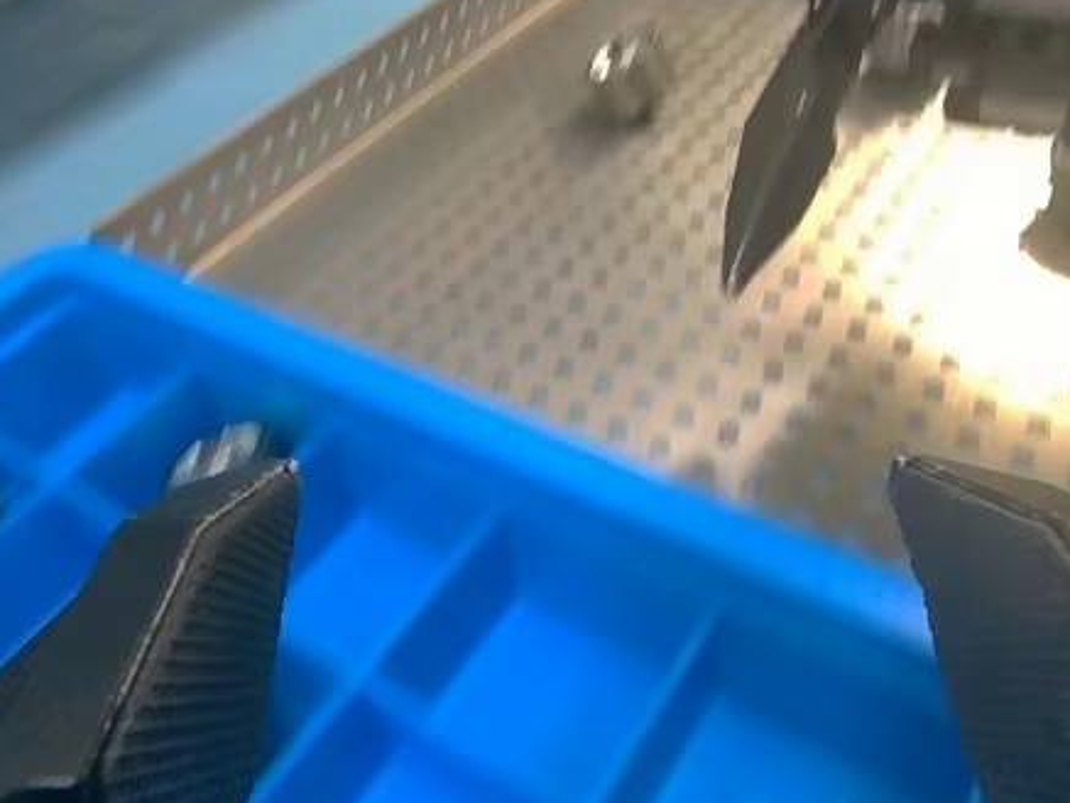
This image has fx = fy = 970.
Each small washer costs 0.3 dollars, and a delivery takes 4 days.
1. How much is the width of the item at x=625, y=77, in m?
The item at x=625, y=77 measures 0.035 m across.
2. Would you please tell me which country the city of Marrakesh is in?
Marrakesh is in Morocco.
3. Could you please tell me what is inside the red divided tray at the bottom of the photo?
The divided tray is actually blue rather than red, and a small shiny, silvery object can be seen in one of its compartments.
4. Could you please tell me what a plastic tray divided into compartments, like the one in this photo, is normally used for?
It is normally used for sorting and storing small items separately.
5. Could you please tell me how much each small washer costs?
Each small washer costs 0.3 dollars.
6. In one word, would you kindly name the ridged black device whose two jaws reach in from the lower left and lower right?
Gripper
